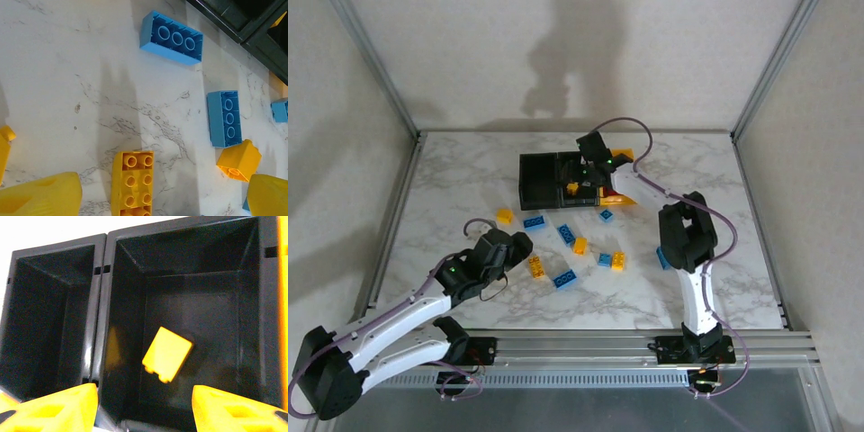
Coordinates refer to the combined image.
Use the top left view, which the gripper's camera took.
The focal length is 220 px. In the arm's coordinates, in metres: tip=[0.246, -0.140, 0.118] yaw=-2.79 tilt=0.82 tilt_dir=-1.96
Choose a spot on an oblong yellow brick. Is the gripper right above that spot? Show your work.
Oblong yellow brick: at (132, 189)
Where the gripper would land: (89, 156)
Error right in the image ≈ 0.031 m
Error up in the image ≈ -0.027 m
Image right, in the arm's axes = (cos(yaw), sin(yaw)) = (cos(-2.79), sin(-2.79)) = (-0.939, -0.344)
Image up, in the arm's axes = (-sin(yaw), cos(yaw)) = (0.344, -0.939)
Move = error right × image right + error up × image up = 0.031 × (-0.939, -0.344) + (-0.027) × (0.344, -0.939) = (-0.038, 0.015) m
New position = tip + move = (0.246, -0.140) + (-0.038, 0.015) = (0.208, -0.125) m
Distance to move = √((-0.038)² + 0.015²) = 0.041 m
Lined up (within 0.02 m)? 0.041 ≥ 0.02, so no
